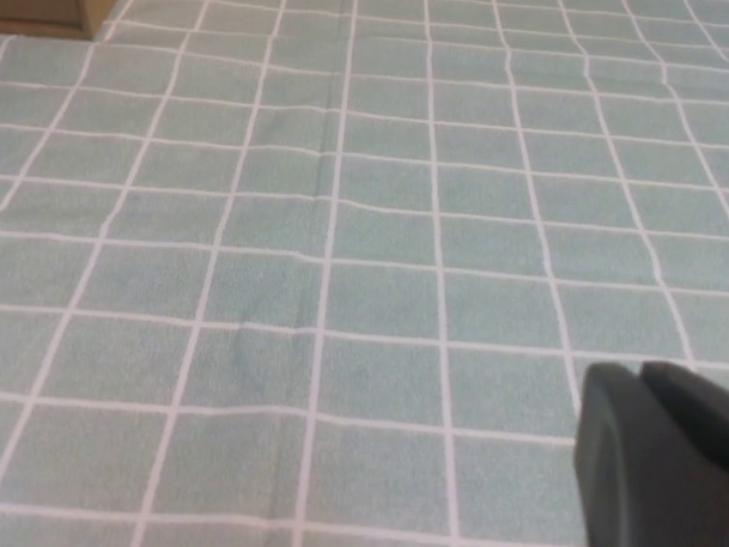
Query: At what distance from the camera does the surface at (386, 160) appear (metres)?
Result: The camera is 0.360 meters from the surface at (386, 160).
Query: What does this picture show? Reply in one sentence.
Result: It shows a mostly empty surface covered with a green and white checked cloth, with a brown object partly visible in one corner and a dark gripper part in another.
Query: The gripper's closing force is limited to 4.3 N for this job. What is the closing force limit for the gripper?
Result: 4.3 N
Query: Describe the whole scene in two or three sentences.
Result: A pale green cloth with a grid of white lines covers nearly the whole view. Part of a brown object shows at the top left corner, and a dark, blurry gripper part pokes in at the bottom right.
Query: I want to know how far the cloth located at (338, 125) is from the camera. Measure in metres.
Result: 0.380 meters, roughly.
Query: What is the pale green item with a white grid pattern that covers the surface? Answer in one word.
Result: Tablecloth
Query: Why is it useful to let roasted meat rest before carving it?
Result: Resting helps the meat hold on to its juices when it is cut.
Query: From where this photo was taken, how far away is the box located at (44, 2) (metres)?
Result: Estimated at 0.411 meters.
